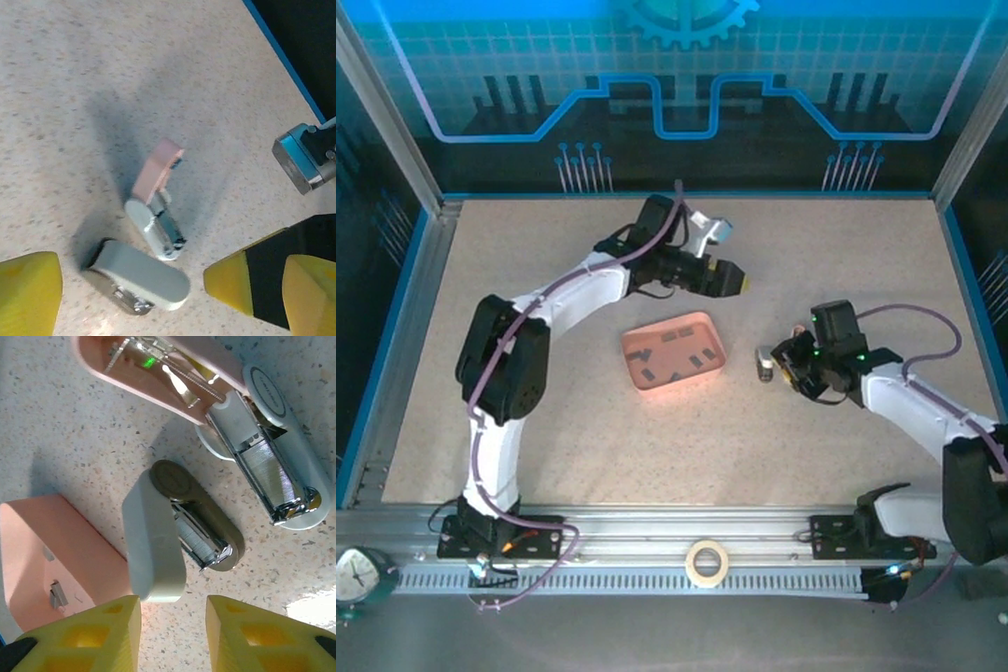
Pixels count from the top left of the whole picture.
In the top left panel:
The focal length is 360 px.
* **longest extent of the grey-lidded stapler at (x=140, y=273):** 7 centimeters
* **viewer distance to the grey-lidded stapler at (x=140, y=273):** 24 centimeters
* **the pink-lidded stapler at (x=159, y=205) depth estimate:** 29 centimeters
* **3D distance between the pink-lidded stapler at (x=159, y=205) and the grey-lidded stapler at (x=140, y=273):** 6 centimeters
